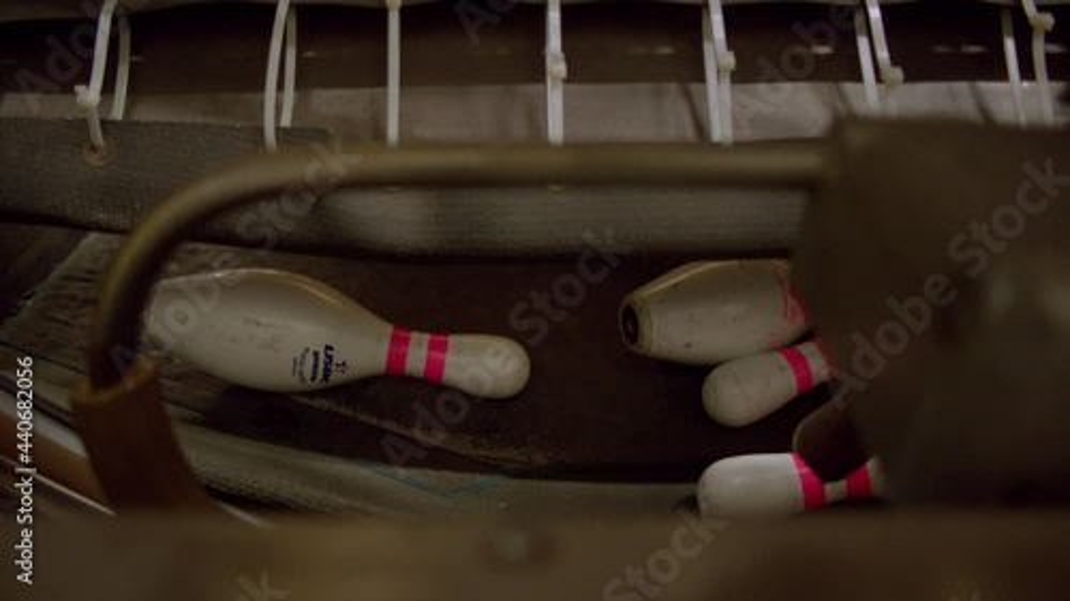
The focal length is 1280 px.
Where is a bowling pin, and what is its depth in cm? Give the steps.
Pixel: (313, 338)
Endpoints: (150, 309), (527, 373)
Span in the image = sqrt((527 - 150)**2 + (373 - 309)**2) = 382 px
Physical span ~ 38.3 cm
Distance from the camera = focal length * physical span / span in the image = 1280 * 38.3 / 382 = 128.3 cm
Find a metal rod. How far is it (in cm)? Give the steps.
Pixel: (411, 174)
Endpoints: (116, 257), (822, 142)
Span in the image = sqrt((822 - 116)**2 + (257 - 142)**2) = 715 px
Physical span ~ 45.2 cm
Distance from the camera = focal length * physical span / span in the image = 1280 * 45.2 / 715 = 80.9 cm
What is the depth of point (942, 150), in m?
0.80
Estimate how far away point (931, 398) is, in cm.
77.9
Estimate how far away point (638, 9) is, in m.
1.21
